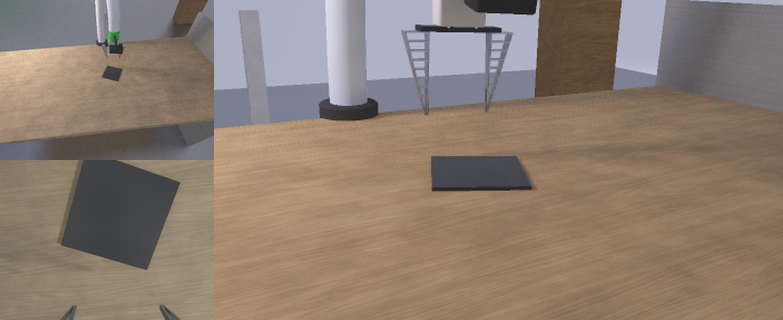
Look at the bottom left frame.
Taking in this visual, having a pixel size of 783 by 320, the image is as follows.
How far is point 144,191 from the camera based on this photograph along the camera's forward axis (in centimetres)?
16.6

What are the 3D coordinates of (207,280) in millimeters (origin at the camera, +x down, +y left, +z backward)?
(50, -125, -193)

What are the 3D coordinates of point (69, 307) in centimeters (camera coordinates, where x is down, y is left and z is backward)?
(8.5, 4.7, -19.7)

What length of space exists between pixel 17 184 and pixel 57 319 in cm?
16.8

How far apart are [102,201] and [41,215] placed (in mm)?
70

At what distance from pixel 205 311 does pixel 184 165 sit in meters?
0.183

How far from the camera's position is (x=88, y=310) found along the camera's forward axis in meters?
0.198

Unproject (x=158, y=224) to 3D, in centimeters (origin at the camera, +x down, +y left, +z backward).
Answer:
(-1.8, -5.8, -17.4)

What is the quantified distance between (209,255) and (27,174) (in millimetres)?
227

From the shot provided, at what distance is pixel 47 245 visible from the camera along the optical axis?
0.180 meters

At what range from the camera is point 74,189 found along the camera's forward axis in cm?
16.9

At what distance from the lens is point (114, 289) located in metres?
0.193

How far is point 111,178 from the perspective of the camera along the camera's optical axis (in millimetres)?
163

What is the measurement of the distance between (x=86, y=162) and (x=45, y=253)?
0.110 m

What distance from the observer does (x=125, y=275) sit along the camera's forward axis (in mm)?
190

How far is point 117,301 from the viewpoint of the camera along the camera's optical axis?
0.197 m

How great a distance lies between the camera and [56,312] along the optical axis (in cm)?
19.8

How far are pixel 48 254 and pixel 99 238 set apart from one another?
63mm
